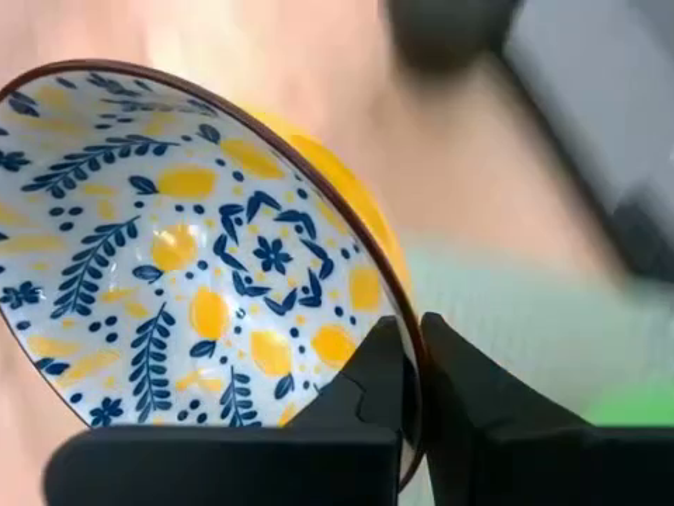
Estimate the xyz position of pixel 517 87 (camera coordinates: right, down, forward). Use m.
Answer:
(0.178, -0.163, 0.445)

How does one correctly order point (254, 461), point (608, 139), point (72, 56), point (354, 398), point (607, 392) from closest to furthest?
point (254, 461), point (354, 398), point (607, 392), point (608, 139), point (72, 56)

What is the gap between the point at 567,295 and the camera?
0.378 metres

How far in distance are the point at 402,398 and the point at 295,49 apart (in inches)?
18.36

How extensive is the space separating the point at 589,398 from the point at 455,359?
339 mm

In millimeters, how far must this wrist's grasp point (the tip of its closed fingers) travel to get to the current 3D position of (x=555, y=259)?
331

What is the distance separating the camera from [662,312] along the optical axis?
14.58 inches

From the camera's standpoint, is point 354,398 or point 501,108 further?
point 501,108

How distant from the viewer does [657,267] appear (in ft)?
1.252

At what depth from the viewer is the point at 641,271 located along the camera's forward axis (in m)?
0.378

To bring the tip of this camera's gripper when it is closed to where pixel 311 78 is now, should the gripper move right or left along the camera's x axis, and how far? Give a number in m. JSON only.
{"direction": "left", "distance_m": 0.041}

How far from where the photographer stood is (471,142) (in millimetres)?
429

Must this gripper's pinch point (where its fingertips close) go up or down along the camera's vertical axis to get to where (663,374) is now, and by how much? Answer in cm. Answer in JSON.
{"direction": "down", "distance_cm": 7.9}

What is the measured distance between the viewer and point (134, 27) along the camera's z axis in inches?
19.26

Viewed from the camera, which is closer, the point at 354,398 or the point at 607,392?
the point at 354,398

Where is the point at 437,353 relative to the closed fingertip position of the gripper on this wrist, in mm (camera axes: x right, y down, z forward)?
(3, -1, -23)

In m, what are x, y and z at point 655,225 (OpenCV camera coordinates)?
(0.284, -0.025, 0.395)

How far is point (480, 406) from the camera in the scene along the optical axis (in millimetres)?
64

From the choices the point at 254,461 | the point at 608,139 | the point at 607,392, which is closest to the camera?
the point at 254,461

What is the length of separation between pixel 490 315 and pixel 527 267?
0.054 meters

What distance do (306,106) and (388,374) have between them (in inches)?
16.14

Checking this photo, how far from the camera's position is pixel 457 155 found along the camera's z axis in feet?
1.395

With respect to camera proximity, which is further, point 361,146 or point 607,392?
point 361,146

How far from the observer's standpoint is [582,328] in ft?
1.212

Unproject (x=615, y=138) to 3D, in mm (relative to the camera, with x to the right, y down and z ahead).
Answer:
(265, -109, 422)

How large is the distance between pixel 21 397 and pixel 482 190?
0.425m

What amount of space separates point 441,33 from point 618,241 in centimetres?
23.2
